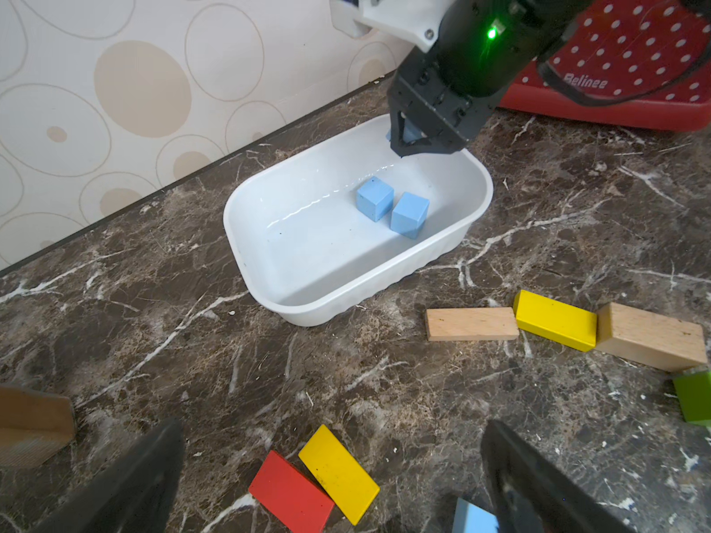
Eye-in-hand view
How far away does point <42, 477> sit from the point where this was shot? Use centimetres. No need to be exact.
It's roughly 24 centimetres from the lens.
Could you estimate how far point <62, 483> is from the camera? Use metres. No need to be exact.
Looks like 0.24 metres.
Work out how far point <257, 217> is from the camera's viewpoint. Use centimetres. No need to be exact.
About 33 centimetres from the camera.
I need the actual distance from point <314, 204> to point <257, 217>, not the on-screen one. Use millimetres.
Looks like 73 millimetres.
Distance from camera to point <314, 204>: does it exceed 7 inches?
Yep
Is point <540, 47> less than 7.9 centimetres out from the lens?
Nope
